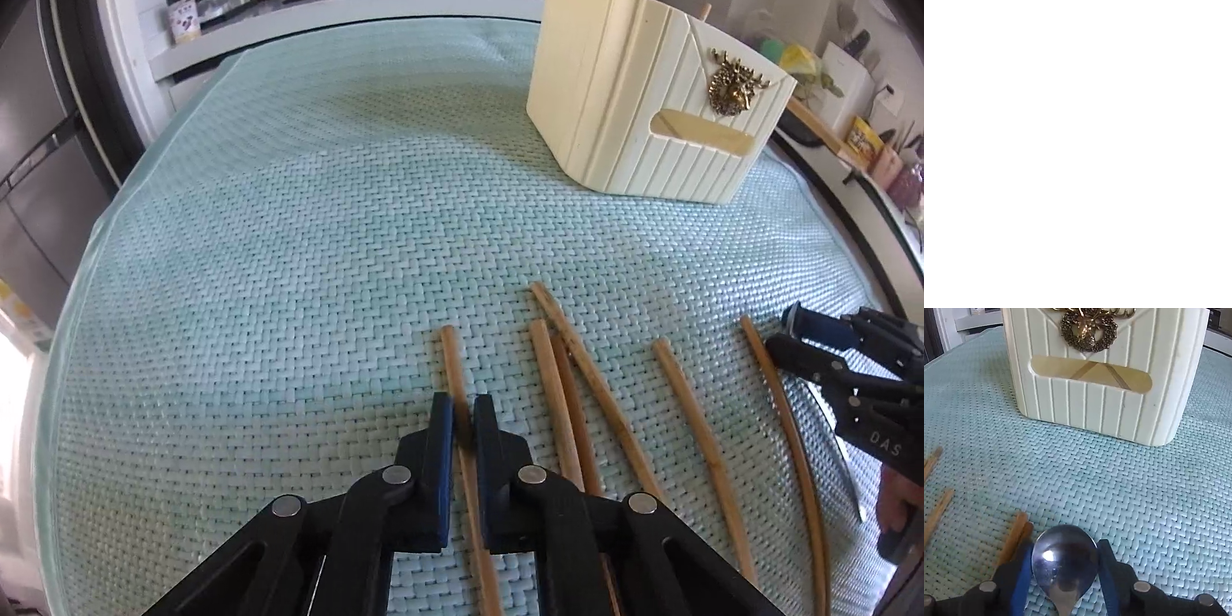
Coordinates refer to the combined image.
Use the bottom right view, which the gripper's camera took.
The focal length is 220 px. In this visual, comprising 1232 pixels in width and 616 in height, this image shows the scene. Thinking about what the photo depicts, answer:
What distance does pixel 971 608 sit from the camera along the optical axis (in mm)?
57

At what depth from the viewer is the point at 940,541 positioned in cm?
12.0

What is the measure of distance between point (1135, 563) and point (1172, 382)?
0.12 metres

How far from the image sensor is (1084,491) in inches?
5.97

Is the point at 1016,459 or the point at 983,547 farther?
the point at 1016,459

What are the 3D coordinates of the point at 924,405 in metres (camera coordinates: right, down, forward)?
(-0.219, -0.090, 0.254)

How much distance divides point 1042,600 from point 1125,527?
0.07 m

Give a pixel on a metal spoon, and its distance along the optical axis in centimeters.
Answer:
[1065, 561], 10.0 centimeters

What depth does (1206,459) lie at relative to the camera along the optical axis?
0.587ft

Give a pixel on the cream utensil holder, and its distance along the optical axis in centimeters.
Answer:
[1103, 366], 14.7 centimeters

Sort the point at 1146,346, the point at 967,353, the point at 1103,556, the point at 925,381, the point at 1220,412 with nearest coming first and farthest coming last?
the point at 1103,556 → the point at 1146,346 → the point at 1220,412 → the point at 925,381 → the point at 967,353

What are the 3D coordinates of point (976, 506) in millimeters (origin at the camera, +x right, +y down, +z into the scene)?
(-71, 30, 141)

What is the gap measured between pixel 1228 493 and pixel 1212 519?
0.04 metres

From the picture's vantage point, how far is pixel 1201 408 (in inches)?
9.56

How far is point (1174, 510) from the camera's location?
0.465 ft

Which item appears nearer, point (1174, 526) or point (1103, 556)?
point (1103, 556)

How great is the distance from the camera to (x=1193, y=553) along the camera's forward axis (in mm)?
120

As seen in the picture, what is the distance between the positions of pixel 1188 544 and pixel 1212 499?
4.9cm

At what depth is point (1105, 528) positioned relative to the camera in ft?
0.44
